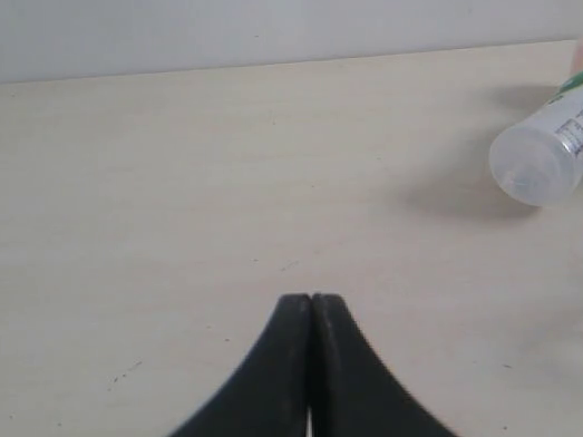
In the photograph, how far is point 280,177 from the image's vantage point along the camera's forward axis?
1.526 feet

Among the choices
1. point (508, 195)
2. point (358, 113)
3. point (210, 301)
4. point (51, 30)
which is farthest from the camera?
point (51, 30)

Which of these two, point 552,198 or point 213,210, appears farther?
point 213,210

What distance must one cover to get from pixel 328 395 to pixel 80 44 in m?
0.647

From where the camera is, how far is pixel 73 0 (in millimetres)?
602

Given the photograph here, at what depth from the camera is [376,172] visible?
0.458 meters

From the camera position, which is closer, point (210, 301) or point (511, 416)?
point (511, 416)

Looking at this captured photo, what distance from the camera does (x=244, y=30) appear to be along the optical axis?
62.5cm

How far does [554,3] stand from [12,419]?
65.3 cm

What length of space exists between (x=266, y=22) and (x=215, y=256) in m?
0.338

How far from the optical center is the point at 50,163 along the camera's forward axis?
515mm

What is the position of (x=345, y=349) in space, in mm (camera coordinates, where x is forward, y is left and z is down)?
(92, -9, 22)

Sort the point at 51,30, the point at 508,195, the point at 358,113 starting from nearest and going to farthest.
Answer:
1. the point at 508,195
2. the point at 358,113
3. the point at 51,30

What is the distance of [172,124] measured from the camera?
55.5 centimetres

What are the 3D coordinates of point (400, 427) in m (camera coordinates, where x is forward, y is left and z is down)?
(0.071, -0.014, 0.026)

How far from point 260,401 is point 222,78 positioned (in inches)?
23.21

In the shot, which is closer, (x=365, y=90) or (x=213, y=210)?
(x=213, y=210)

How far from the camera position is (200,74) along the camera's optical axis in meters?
0.644

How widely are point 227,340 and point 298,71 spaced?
0.382 m

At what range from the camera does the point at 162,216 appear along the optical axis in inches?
17.23

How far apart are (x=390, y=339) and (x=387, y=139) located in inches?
8.88

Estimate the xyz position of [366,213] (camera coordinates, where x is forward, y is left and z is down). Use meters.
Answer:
(0.417, -0.057, -0.004)

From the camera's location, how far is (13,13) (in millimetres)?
611
